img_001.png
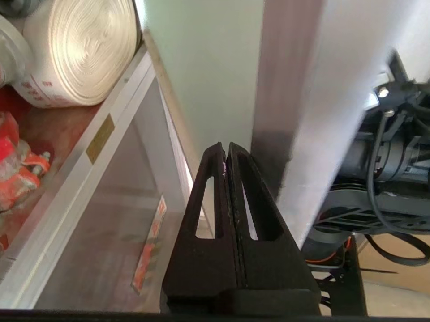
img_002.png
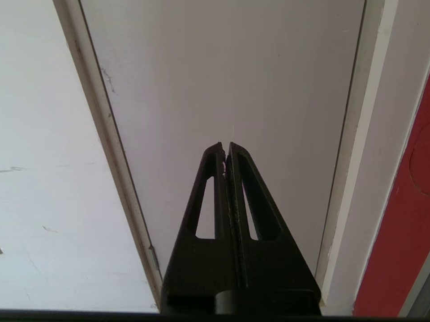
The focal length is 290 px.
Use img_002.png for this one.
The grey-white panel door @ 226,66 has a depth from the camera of 584 mm.
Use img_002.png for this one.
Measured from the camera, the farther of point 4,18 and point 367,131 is point 367,131.
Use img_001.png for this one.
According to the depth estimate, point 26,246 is 349 mm from the camera.
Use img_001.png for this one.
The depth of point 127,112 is 594 mm.
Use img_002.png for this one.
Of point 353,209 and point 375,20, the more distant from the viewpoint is point 353,209.
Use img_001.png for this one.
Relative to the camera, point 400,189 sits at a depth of 277 mm.
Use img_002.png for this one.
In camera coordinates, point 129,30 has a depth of 539 mm.
